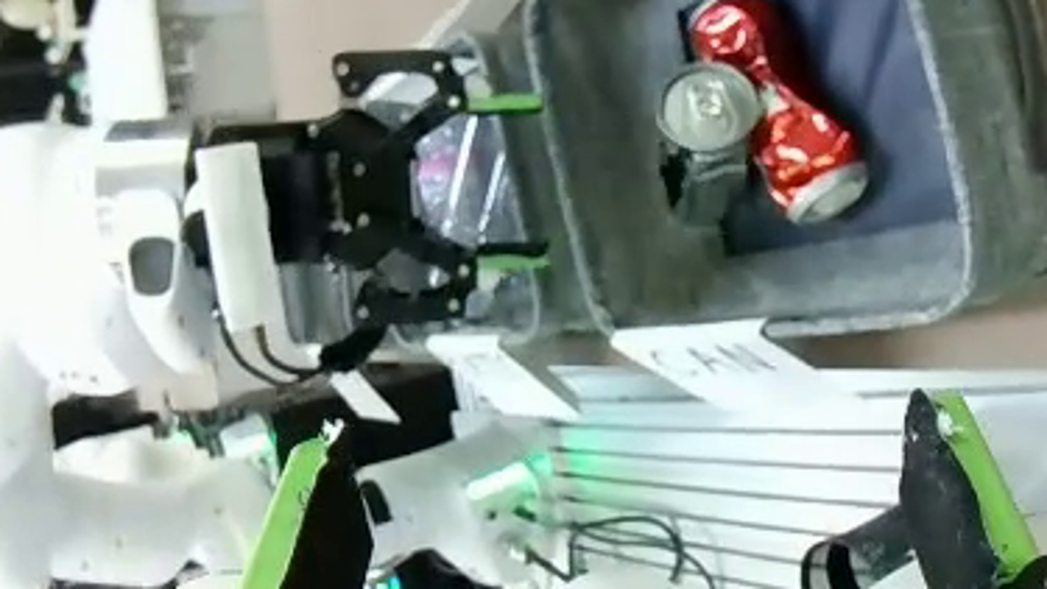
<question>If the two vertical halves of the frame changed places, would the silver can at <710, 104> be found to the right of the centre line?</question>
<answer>no</answer>
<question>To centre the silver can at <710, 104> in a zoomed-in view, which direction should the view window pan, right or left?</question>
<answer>right</answer>
